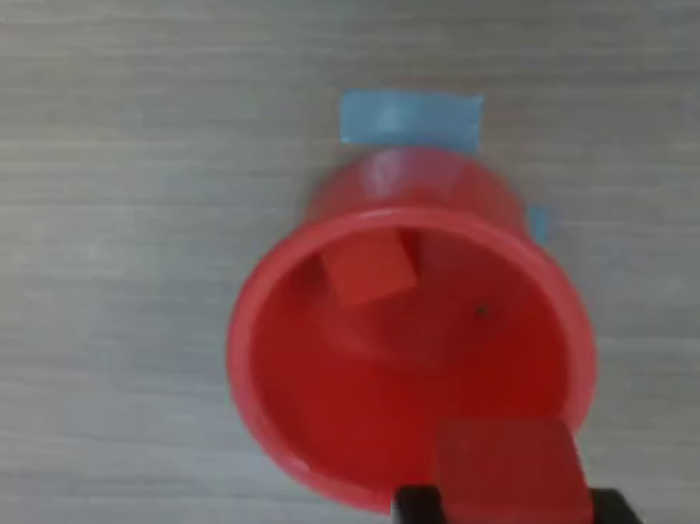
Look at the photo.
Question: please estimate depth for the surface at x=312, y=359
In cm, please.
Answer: Around 28.7 centimetres

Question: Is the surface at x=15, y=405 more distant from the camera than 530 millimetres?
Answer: No

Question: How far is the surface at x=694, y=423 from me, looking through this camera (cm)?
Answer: Around 31.9 centimetres

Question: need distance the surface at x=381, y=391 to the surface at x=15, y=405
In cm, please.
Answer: Around 14.7 centimetres

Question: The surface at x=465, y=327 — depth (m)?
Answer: Around 0.303 metres

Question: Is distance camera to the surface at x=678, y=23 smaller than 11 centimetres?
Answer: No

